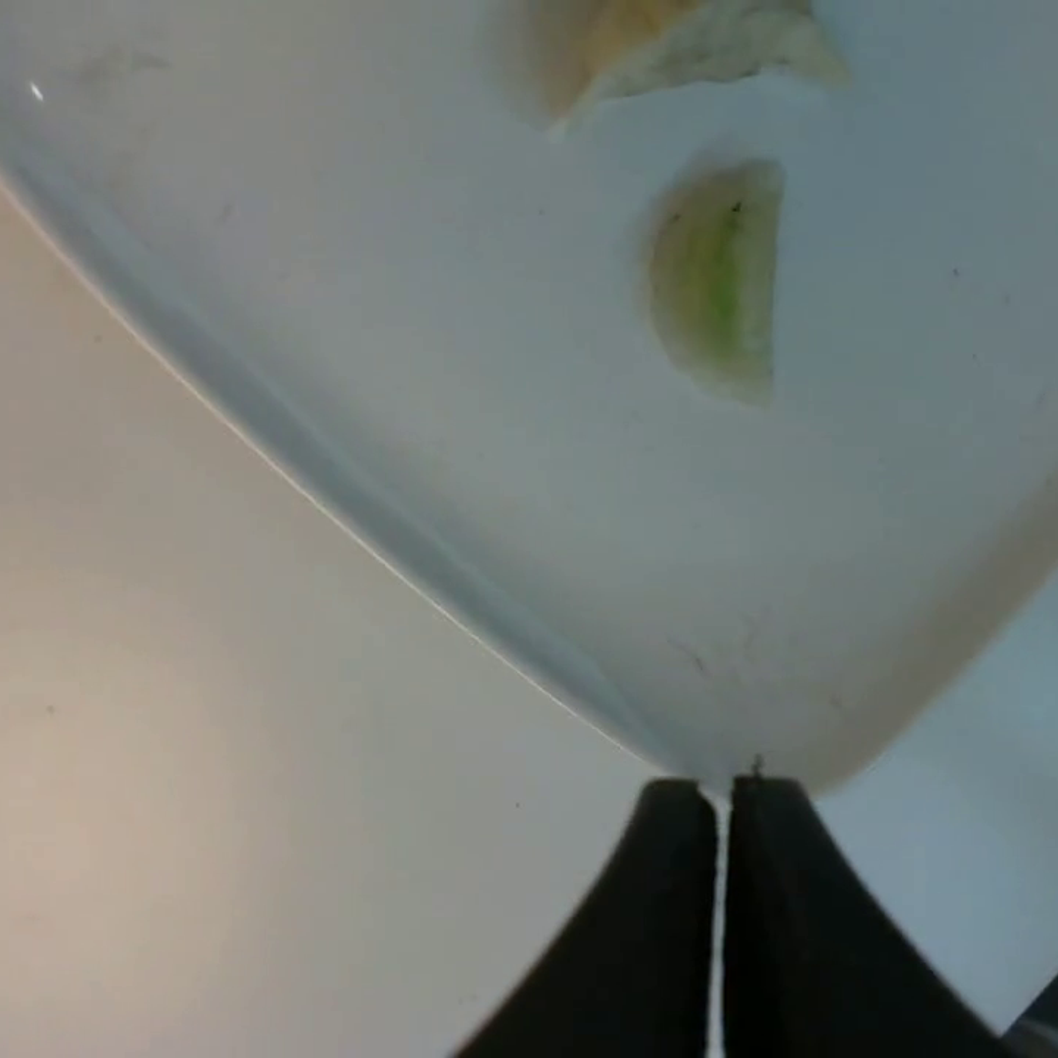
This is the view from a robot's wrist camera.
A grasp on the pale green dumpling at (713, 259) requires a jaw opening of about 0.025 meters.
Based on the photo, the length of the pale green dumpling at (713, 259) is estimated at 0.044 meters.
The pale green dumpling at (713, 259) lies at roughly 0.270 meters from the camera.
